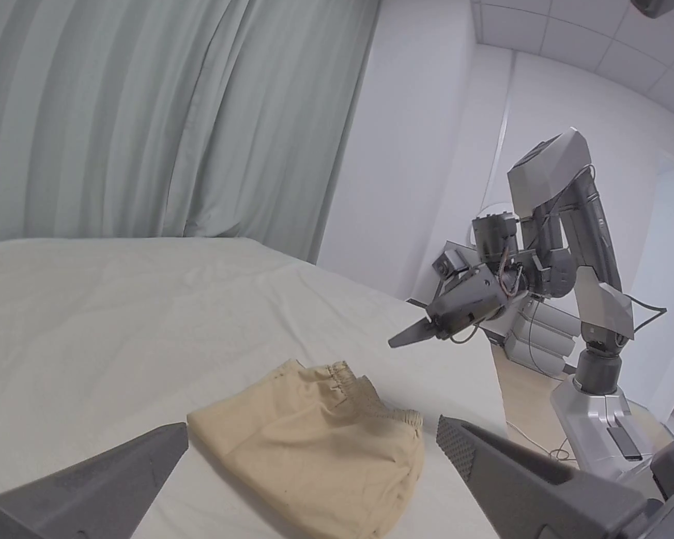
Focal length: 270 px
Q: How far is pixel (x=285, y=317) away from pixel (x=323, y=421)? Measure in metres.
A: around 0.374m
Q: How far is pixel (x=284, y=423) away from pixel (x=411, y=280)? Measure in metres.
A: around 2.287m
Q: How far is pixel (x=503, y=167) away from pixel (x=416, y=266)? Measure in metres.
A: around 1.286m
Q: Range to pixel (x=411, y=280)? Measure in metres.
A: around 2.444m
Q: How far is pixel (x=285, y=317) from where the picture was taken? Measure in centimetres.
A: around 66.4cm
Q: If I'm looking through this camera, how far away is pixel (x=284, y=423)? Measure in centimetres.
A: around 28.3cm
